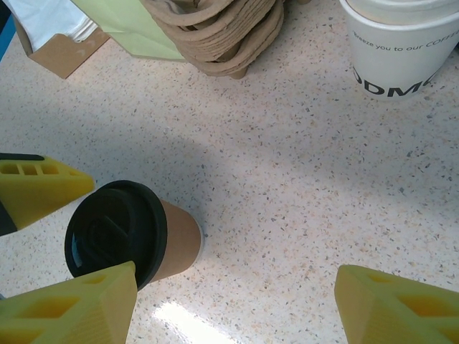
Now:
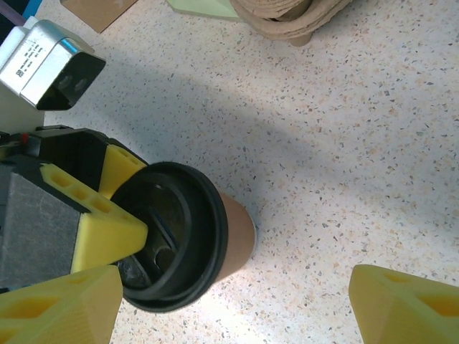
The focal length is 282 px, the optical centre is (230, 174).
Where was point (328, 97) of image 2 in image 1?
[264, 117]
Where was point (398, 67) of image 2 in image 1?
[313, 89]
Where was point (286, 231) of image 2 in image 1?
[243, 229]
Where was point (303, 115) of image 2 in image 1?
[247, 133]
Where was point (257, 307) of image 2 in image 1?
[227, 298]
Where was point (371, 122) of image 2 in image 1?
[299, 133]
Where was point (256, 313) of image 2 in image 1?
[226, 303]
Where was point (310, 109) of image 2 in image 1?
[251, 128]
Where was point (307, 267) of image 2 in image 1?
[263, 256]
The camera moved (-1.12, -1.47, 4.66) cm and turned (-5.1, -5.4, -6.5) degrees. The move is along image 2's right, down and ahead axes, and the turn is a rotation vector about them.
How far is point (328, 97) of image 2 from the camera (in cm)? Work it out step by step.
Match in image 1: (264, 117)
Lens distortion: small
Corrected for the turn = (264, 117) rotated by (5.1, 5.4, 6.5) degrees = (300, 95)
Shift in x = 300 − 328 = -28 px
Pixels from centre = 300 − 230 = 70 px
Depth = (focal length × move right − pixels from centre × move ahead) / shift = (282 × (-1.12) − 70 × 4.66) / (-28) = (-315.84 − 326.2) / (-28) = -642.04 / (-28) = 22.9 cm
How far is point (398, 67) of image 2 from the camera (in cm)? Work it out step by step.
Match in image 1: (313, 89)
Lens distortion: small
Corrected for the turn = (313, 89) rotated by (5.1, 5.4, 6.5) degrees = (357, 70)
Shift in x = 357 − 398 = -41 px
Pixels from centre = 357 − 230 = 127 px
Depth = (focal length × move right − pixels from centre × move ahead) / shift = (282 × (-1.12) − 127 × 4.66) / (-41) = (-315.84 − 591.82) / (-41) = -907.66 / (-41) = 22.1 cm
